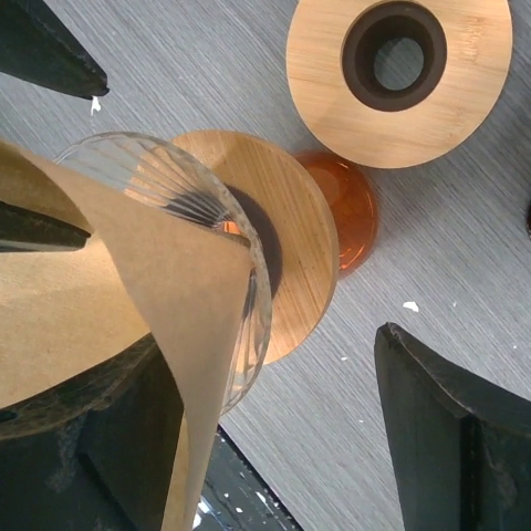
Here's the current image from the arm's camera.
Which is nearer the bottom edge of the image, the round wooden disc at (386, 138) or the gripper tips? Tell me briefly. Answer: The gripper tips are nearer the bottom of the image than the round wooden disc at (386, 138).
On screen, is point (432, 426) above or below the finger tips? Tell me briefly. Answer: Point (432, 426) appears below the finger tips in the picture.
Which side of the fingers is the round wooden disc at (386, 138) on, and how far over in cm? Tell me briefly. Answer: Should be 5.7 centimeters right.
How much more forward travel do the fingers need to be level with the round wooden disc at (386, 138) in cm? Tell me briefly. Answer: The round wooden disc at (386, 138): 15.0 centimeters.
